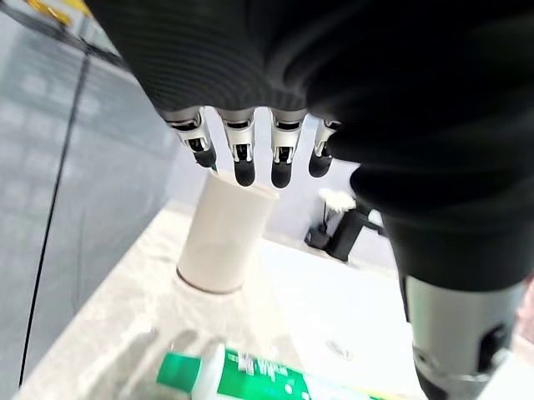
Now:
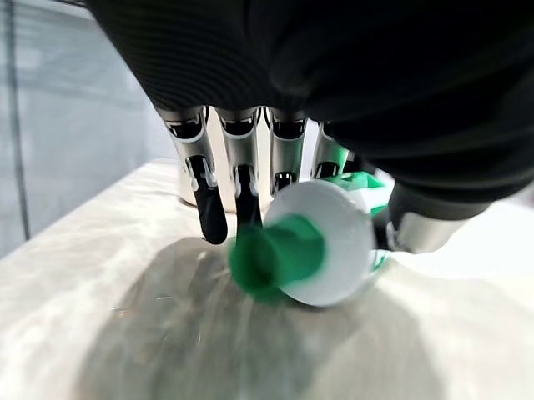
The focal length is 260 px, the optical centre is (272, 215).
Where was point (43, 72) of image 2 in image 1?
[97, 118]
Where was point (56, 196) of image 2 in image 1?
[79, 211]
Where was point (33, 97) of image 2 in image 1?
[84, 134]
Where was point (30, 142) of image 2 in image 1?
[72, 166]
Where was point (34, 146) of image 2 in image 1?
[74, 170]
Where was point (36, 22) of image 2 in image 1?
[101, 80]
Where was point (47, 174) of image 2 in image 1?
[77, 193]
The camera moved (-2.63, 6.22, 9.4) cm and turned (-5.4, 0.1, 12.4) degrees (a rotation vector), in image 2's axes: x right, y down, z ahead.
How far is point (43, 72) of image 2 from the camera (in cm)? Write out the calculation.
Match in image 1: (97, 118)
Lens distortion: small
Without the rotation = (97, 118) rotated by (5.4, -0.1, -12.4) degrees = (70, 131)
Disparity in y = 131 − 72 = 59 px
Pixels from centre = 131 − 215 = -84 px
Depth = (focal length × move down − pixels from centre × move ahead) / disparity = (260 × 6.22 − (-84) × 9.4) / 59 = (1617.2 − (-789.6)) / 59 = 2406.8 / 59 = 40.8 cm
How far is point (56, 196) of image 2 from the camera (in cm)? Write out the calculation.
Match in image 1: (79, 211)
Lens distortion: small
Without the rotation = (79, 211) rotated by (5.4, -0.1, -12.4) degrees = (80, 228)
Disparity in y = 228 − 196 = 32 px
Pixels from centre = 228 − 215 = 13 px
Depth = (focal length × move down − pixels from centre × move ahead) / disparity = (260 × 6.22 − 13 × 9.4) / 32 = (1617.2 − 122.2) / 32 = 1495 / 32 = 46.7 cm
